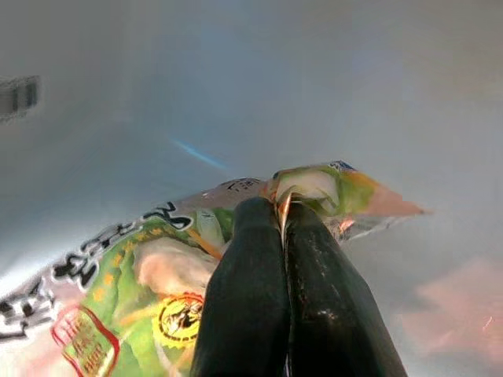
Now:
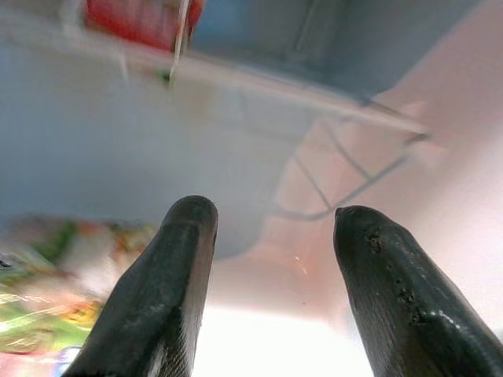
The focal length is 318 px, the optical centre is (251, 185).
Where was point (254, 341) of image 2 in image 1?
out of view
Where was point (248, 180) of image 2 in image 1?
[499, 236]
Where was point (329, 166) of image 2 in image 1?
out of view
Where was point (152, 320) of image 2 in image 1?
on the gripper
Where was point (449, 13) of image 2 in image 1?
out of view
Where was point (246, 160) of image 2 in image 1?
out of view
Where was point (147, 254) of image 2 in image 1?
on the gripper
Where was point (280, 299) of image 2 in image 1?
out of view
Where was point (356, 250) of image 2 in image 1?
on the gripper
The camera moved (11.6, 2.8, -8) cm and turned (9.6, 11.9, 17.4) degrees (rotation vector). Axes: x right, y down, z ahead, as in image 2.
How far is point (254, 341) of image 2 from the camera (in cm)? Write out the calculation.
Same point in image 1: out of view, so can't triangulate
Depth ≈ 22.1 cm
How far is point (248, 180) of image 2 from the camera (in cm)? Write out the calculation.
Same point in image 1: (499, 236)
Lens distortion: small
With the camera's turn undone = (499, 236) rotated by (-9.6, -11.9, -17.4) degrees = (421, 221)
Shift in x = 421 - 248 = 173 px
Pixels from centre = 421 - 251 = 170 px
Depth = (focal length × move right - pixels from centre × move ahead) / shift = (318 × 11.6 - 170 × (-8)) / 173 = (3688.8 - (-1360)) / 173 = 5048.8 / 173 = 29.2 cm
